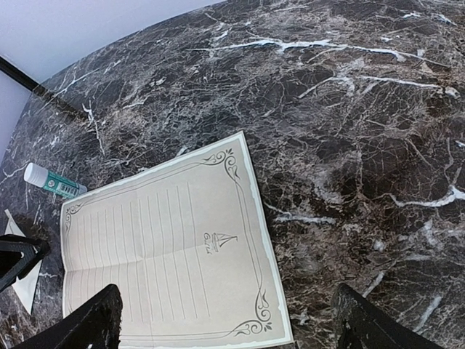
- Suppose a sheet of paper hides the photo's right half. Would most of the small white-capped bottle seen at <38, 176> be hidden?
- No.
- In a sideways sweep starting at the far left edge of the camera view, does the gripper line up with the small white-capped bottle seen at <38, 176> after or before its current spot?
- Before.
